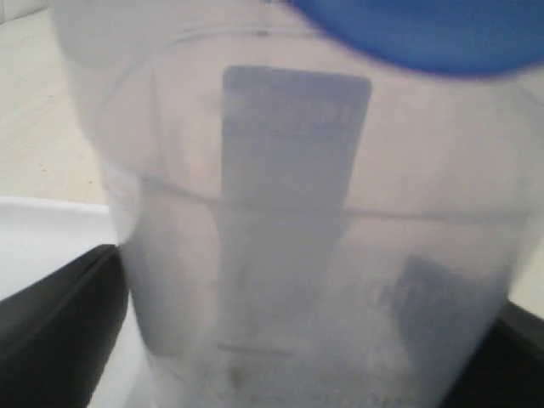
Question: What's the distance to the point at (55, 193) from the camera position? Roughly is fine.
Answer: 240 millimetres.

Question: Can you tell how much farther the camera is from the point at (37, 167) than from the point at (105, 217)? Roughly is fine.
Answer: 41 millimetres.

Question: Give the depth of the point at (110, 107) relative to the camera. Roughly is fine.
Answer: 291 millimetres.

Question: I want to know how far the point at (67, 143) is from the camera. Roughly is fine.
Answer: 286 millimetres.

Question: Determine the distance from the point at (38, 13) to the point at (110, 107). Roughly is fine.
Answer: 339 millimetres.

